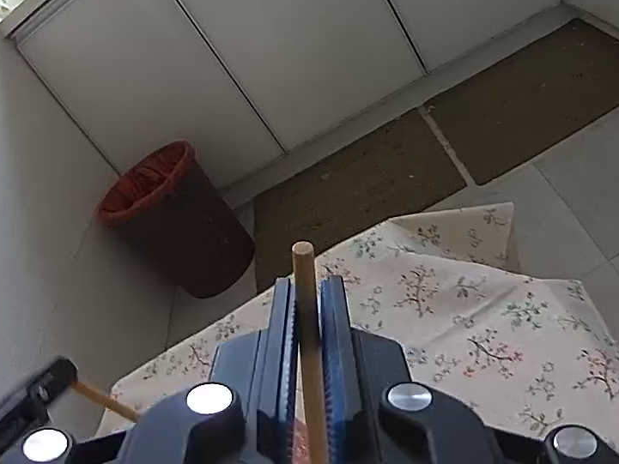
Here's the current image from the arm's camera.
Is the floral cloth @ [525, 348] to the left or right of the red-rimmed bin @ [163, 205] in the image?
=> Right
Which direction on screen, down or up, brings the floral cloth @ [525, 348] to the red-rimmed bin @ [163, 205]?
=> Up
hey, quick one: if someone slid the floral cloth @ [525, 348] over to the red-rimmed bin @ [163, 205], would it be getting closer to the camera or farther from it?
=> Farther
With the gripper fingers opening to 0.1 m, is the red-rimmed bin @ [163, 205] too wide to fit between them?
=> Yes
